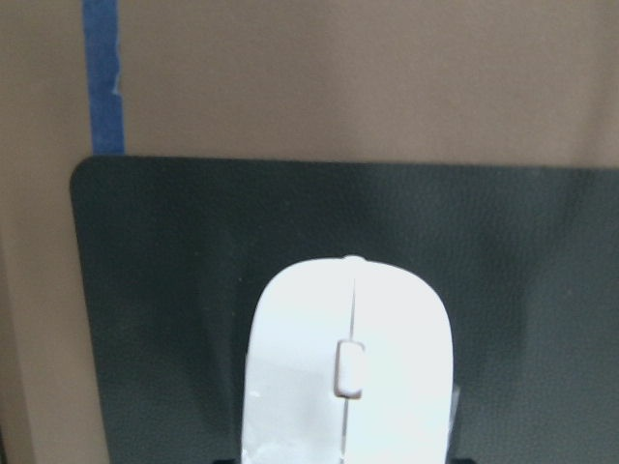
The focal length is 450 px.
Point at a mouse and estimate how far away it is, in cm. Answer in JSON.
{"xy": [349, 362], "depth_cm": 11.1}
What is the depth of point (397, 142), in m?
0.124
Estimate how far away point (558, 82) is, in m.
0.116
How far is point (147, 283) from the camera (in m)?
0.144
